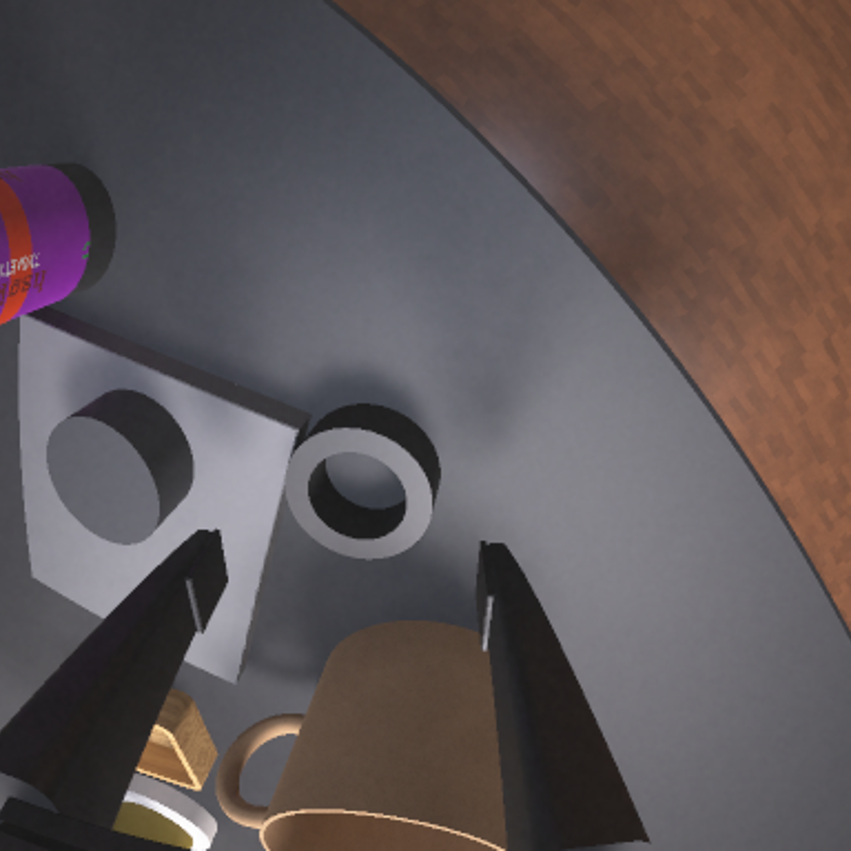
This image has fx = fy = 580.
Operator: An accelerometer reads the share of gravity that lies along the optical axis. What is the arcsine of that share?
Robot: 64°
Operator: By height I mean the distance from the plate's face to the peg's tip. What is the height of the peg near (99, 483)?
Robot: 0.024 metres
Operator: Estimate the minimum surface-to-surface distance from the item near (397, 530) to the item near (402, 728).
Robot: 0.046 metres
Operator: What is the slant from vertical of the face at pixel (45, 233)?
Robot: 0°
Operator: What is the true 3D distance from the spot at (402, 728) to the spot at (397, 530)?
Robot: 0.067 metres
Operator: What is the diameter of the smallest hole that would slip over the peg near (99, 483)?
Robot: 0.049 metres
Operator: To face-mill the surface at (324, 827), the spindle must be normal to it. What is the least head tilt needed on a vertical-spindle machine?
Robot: 90°
